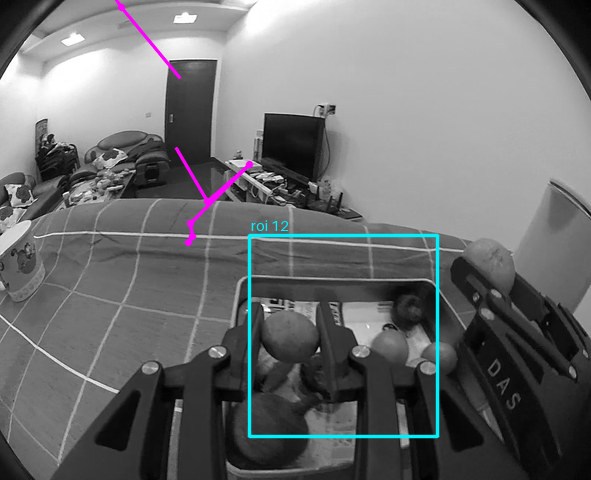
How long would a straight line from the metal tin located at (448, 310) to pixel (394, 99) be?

roughly 123.3 cm

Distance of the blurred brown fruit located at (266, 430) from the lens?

Roughly 8.5 cm from the viewpoint.

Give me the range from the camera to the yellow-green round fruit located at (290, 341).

9.5 cm from the camera.

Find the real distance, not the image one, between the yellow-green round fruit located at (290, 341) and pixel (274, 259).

The distance is about 14.4 cm.

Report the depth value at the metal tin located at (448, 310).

17.5 cm.

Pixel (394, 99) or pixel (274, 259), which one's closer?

The nearer one is pixel (274, 259).

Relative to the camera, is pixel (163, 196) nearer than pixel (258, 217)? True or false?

False

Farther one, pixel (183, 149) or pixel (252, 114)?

I'd go with pixel (183, 149).

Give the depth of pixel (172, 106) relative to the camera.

Looks like 297.4 cm.

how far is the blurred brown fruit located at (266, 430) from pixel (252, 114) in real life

Roughly 286.9 cm.

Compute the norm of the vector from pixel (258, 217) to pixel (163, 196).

Roughly 275.6 cm.

